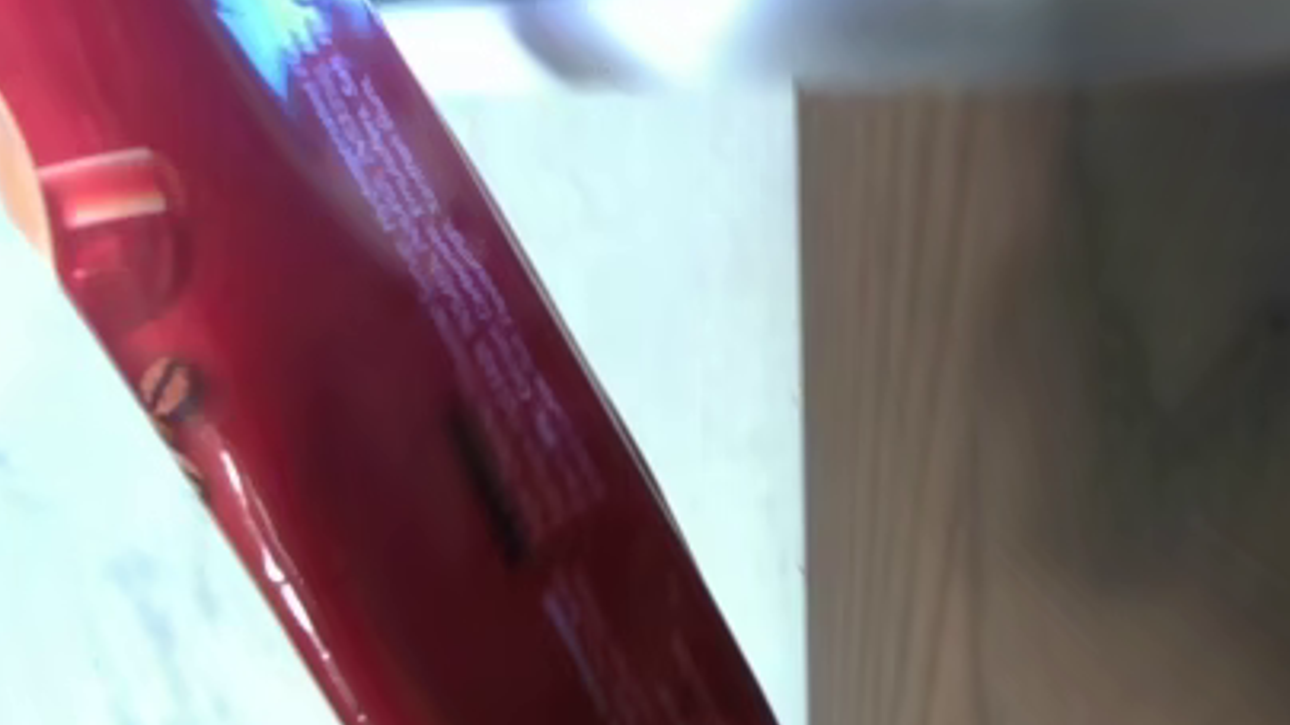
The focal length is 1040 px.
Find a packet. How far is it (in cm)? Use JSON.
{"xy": [237, 186], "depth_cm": 5.4}
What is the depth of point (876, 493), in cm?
21.7
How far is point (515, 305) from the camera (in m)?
0.06
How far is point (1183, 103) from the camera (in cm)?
11.9
